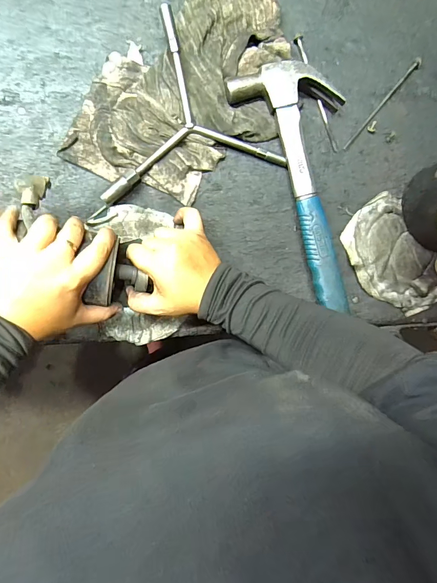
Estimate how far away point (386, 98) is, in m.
0.44
